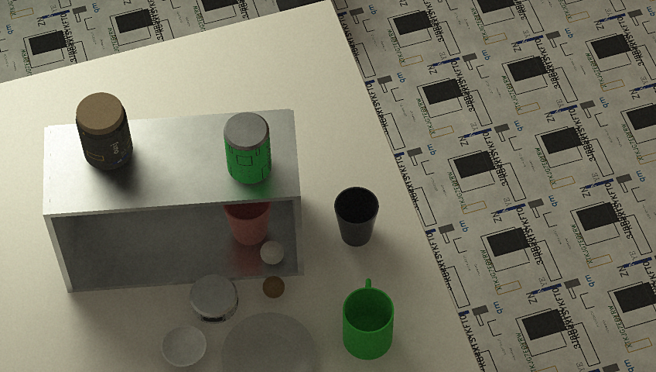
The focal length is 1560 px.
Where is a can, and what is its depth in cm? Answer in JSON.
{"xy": [213, 298], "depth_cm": 274.2}
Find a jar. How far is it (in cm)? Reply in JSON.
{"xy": [104, 131], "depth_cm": 250.6}
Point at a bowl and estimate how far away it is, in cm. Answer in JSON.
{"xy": [183, 346], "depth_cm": 272.8}
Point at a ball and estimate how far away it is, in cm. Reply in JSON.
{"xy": [271, 252], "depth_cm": 277.1}
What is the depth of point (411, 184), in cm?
399.9
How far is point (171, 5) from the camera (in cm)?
431.4
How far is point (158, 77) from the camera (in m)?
3.039
